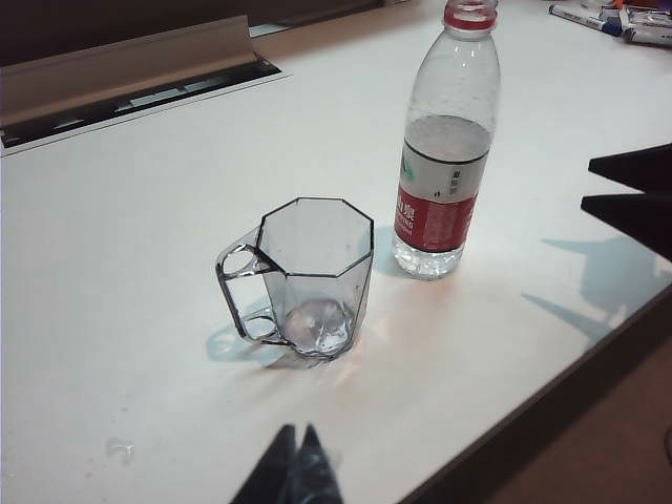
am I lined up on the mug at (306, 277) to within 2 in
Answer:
no
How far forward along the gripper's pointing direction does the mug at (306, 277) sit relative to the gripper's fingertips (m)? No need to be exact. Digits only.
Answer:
0.19
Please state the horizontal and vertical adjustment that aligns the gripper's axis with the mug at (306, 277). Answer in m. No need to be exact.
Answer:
0.02 left and 0.08 down
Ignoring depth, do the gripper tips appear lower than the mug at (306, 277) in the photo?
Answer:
yes
